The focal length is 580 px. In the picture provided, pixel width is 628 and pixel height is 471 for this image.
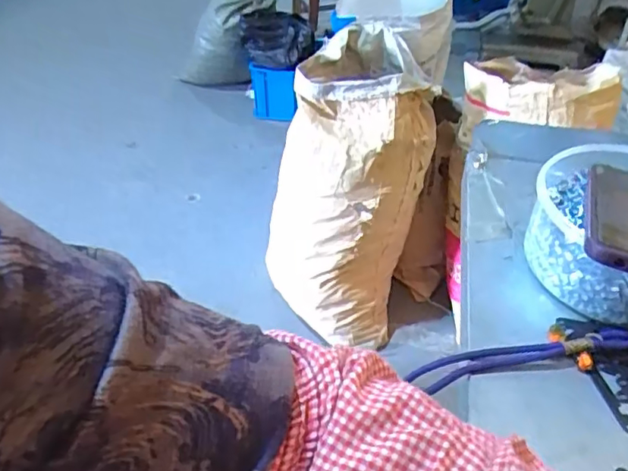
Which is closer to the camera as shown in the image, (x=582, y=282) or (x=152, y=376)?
(x=152, y=376)

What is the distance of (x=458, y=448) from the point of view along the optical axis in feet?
0.860

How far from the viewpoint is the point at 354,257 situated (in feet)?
4.252

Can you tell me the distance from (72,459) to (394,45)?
1446 millimetres

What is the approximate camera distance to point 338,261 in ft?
4.289

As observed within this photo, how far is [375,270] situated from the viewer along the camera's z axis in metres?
1.319

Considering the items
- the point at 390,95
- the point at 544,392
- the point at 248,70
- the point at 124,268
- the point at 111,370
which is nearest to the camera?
the point at 111,370

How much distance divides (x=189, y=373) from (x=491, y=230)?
0.333 metres

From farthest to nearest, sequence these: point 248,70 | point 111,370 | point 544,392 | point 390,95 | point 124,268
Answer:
point 248,70
point 390,95
point 544,392
point 124,268
point 111,370

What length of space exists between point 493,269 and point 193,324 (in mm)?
290

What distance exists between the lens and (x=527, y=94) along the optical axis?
1154 mm

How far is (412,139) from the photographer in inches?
46.82

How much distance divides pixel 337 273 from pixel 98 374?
1116 mm

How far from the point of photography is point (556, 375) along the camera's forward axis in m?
0.377

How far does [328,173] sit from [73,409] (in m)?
1.050

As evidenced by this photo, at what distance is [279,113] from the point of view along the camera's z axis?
224.8 cm

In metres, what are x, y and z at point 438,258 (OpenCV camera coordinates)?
(0.355, 0.064, 1.625)

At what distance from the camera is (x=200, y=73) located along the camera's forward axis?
2.431 metres

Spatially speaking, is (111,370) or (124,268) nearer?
(111,370)

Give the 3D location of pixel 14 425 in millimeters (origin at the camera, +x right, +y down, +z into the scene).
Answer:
(-100, 63, 197)

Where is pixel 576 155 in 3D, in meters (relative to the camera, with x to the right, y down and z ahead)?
(0.216, -0.066, 0.466)

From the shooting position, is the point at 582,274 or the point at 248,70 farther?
the point at 248,70

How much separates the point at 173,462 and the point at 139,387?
3.5 cm
